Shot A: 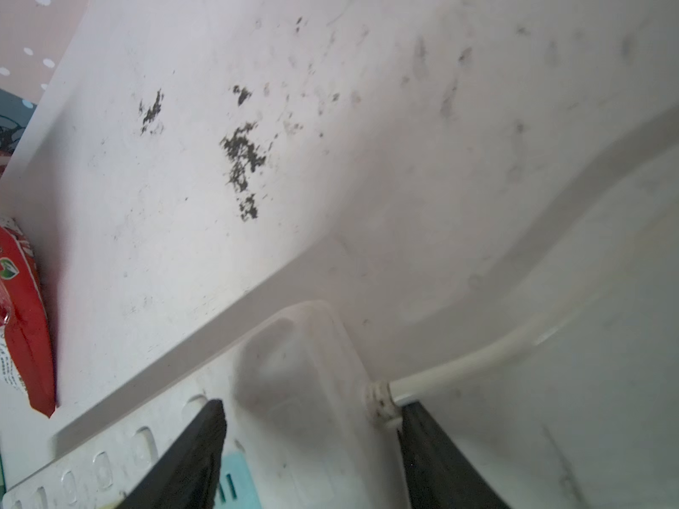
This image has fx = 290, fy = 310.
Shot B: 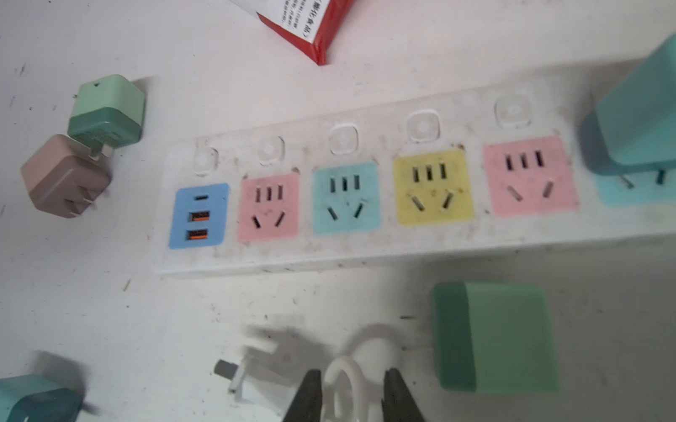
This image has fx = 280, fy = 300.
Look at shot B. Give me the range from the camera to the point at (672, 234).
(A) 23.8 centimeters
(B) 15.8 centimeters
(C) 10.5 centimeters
(C)
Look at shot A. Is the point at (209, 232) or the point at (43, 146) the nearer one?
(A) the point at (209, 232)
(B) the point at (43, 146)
(A)
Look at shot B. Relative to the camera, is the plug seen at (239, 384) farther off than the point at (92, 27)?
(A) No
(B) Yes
(A)
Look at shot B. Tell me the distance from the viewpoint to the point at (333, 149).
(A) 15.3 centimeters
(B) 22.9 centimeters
(A)
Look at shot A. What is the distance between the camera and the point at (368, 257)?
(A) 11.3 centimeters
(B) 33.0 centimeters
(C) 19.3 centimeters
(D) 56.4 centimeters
(A)
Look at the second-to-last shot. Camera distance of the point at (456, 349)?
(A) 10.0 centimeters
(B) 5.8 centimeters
(A)
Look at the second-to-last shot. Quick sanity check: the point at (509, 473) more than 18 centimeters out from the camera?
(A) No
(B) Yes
(A)
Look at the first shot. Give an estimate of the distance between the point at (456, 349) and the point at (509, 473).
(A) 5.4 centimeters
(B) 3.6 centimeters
(B)
